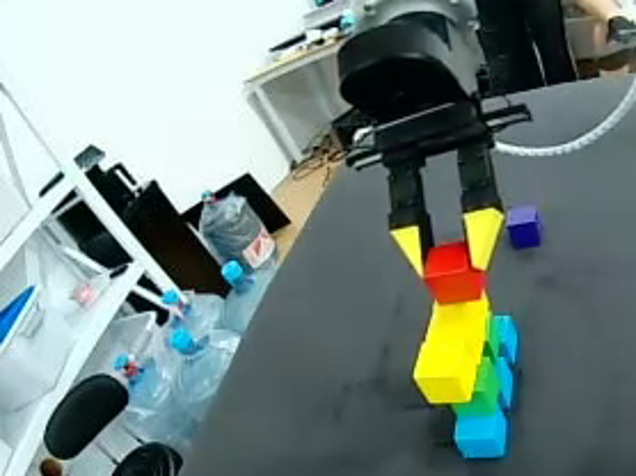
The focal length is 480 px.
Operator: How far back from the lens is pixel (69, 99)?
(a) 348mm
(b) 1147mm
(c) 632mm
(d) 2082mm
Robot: d
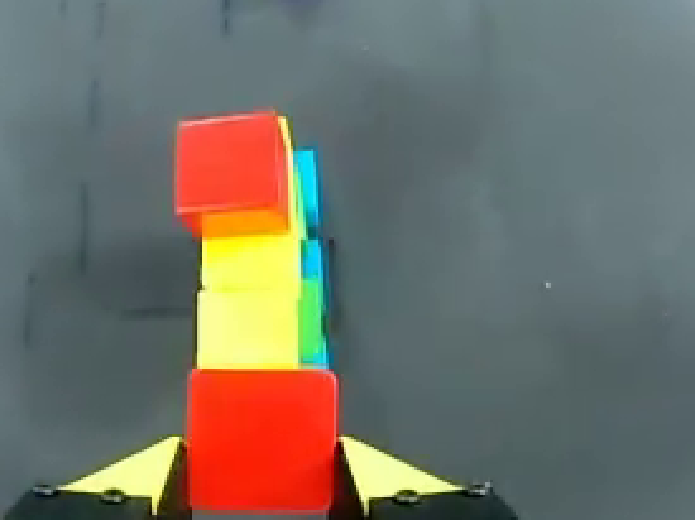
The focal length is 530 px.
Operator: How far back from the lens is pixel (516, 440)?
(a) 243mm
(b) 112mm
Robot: a
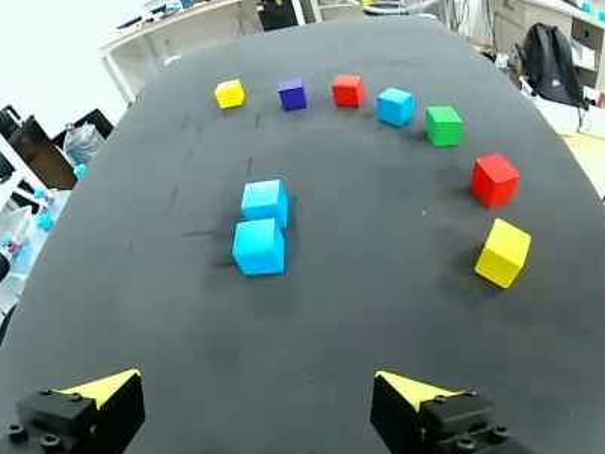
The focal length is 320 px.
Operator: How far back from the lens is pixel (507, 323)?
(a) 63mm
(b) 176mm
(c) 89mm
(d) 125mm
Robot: b
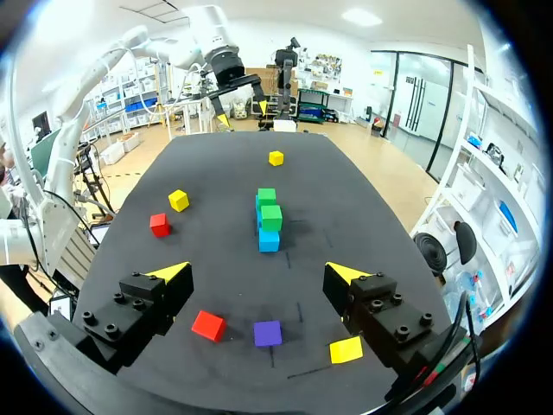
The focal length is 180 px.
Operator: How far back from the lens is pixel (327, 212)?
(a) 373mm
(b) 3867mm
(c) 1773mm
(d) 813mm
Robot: a
